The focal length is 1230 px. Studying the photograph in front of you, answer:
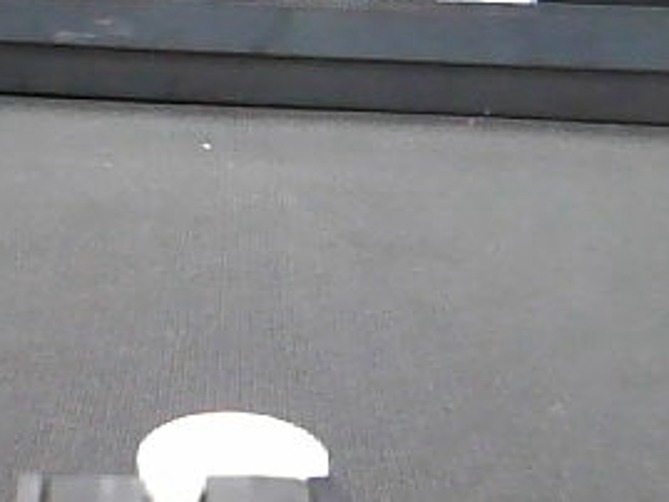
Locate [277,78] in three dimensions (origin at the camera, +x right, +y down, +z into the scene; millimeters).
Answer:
(-42, -126, 895)

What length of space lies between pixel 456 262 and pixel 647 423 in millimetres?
165

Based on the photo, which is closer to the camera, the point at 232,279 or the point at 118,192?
the point at 232,279

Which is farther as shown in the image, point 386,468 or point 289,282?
point 289,282

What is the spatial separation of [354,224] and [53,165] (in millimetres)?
194

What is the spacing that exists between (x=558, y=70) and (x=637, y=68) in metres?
0.054

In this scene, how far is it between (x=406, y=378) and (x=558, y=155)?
1.179 ft

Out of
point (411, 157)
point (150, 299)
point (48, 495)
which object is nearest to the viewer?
point (48, 495)

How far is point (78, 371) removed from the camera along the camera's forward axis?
0.477 meters

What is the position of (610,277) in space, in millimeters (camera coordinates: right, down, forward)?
(131, 12, 617)

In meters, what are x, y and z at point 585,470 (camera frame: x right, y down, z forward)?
(0.085, 0.076, 0.441)

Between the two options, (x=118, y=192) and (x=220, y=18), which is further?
(x=220, y=18)

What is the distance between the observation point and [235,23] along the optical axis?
880 mm

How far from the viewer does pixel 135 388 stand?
1.528 ft

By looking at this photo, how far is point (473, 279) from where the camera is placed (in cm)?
60.0

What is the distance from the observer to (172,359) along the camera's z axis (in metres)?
0.493

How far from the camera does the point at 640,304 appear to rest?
0.589 meters

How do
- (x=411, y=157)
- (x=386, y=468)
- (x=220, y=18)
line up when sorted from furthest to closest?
(x=220, y=18)
(x=411, y=157)
(x=386, y=468)

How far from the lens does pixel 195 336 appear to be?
51.6 centimetres

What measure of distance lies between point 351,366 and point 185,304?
3.56 inches

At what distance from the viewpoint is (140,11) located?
34.62 inches

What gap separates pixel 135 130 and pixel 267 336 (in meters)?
0.332

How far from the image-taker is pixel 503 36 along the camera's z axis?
89.2cm
